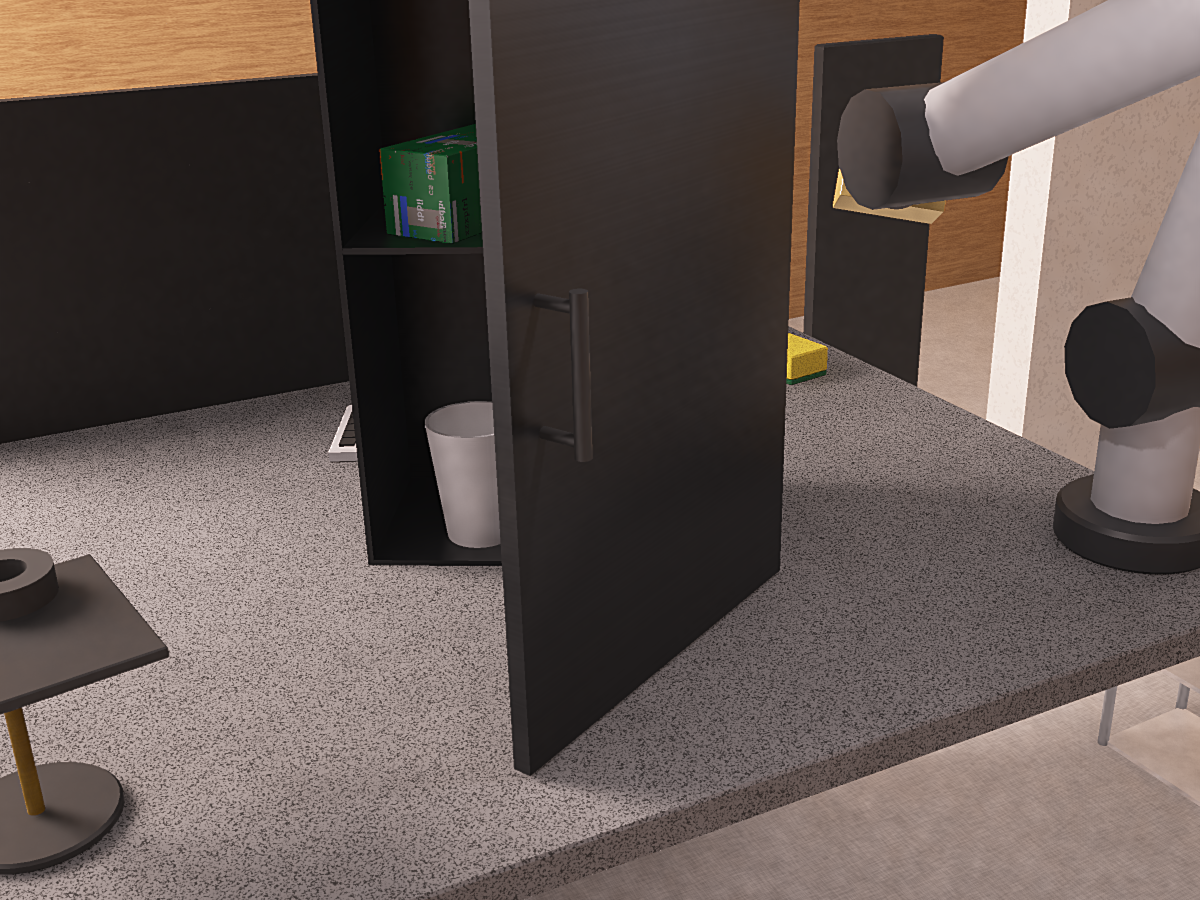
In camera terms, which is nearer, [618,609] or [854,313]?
[618,609]

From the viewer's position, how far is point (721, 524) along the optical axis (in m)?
1.024

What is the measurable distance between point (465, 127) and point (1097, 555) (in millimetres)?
649

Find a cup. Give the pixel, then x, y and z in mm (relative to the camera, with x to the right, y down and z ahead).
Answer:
[466,471], at (-114, 18, 1137)

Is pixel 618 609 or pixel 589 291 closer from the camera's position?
pixel 589 291

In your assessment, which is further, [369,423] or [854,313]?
[854,313]

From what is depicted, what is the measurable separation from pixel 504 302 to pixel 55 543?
66.3 centimetres

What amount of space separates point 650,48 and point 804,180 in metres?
3.496

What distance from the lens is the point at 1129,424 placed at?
1.075 meters

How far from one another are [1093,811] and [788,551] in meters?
1.169

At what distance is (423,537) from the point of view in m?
1.197

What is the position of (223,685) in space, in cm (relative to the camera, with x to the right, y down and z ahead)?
(-28.0, 17.5, 99.2)

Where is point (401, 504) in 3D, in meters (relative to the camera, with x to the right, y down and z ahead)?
(-0.188, 0.052, 1.261)

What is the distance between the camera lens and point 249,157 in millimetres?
1449

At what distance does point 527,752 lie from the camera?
872 mm

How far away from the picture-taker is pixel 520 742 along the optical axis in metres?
0.873

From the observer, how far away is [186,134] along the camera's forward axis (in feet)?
4.632

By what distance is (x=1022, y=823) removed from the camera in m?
2.035
